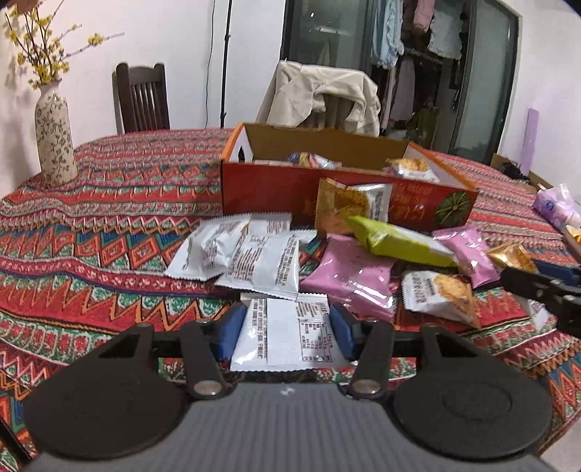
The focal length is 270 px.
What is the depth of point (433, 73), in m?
2.92
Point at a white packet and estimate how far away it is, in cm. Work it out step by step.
Location: (263, 264)
Edge pixels: (232, 255), (298, 267)
Span in the image = sqrt((298 - 232)^2 + (267 - 255)^2) = 67 px
Real span: about 5.5 cm
Distance from the camera = focal length * real span / span in the image = 270 * 5.5 / 67 = 22.2 cm
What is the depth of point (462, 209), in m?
0.30
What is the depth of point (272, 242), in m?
0.22
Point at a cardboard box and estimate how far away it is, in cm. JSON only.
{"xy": [251, 186], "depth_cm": 27.2}
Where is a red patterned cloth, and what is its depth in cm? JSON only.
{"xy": [87, 249], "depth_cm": 22.9}
